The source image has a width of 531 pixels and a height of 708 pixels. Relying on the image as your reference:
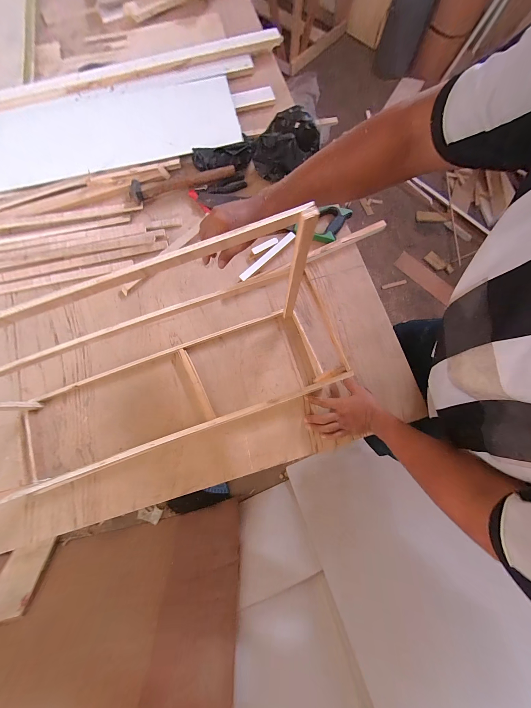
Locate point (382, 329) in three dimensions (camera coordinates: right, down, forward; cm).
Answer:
(30.3, -6.3, 64.3)

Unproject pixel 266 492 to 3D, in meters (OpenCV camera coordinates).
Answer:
(0.005, 0.672, 1.206)

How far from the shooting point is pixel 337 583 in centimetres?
79.6

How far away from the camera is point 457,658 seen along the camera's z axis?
24.93 inches

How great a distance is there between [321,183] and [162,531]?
4.931 feet

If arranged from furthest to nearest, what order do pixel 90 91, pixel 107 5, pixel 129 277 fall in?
pixel 107 5 > pixel 90 91 > pixel 129 277

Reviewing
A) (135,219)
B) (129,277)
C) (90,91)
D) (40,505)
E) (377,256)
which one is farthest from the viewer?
(377,256)

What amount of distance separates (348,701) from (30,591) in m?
1.337

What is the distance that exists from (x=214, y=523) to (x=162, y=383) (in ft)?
2.937

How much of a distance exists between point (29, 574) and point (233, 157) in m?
1.900

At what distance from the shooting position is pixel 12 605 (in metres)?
1.044

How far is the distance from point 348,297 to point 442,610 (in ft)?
3.067

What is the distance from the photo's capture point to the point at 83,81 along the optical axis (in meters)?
0.808

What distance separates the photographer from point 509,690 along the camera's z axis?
1.910 feet

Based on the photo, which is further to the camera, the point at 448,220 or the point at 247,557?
the point at 448,220

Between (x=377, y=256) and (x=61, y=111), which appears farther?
(x=377, y=256)

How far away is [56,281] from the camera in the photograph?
68.9 centimetres

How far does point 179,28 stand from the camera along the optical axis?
0.903m

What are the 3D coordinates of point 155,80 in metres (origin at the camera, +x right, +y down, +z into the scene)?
(-0.362, -0.902, 0.823)

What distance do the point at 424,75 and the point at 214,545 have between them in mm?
2928

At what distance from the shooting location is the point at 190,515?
128.4 cm

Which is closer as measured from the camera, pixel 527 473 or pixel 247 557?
pixel 527 473

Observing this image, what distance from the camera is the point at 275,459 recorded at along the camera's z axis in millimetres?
590
